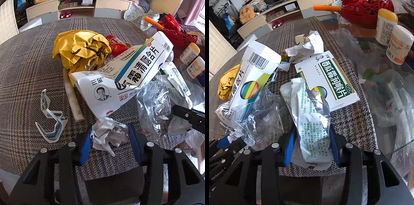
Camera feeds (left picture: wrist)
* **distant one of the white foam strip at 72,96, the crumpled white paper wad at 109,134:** The white foam strip
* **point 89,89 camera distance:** 0.087 meters
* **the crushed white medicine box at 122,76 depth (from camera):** 0.101 meters
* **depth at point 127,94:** 0.098 meters
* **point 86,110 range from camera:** 0.146 meters
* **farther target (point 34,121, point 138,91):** Point 34,121
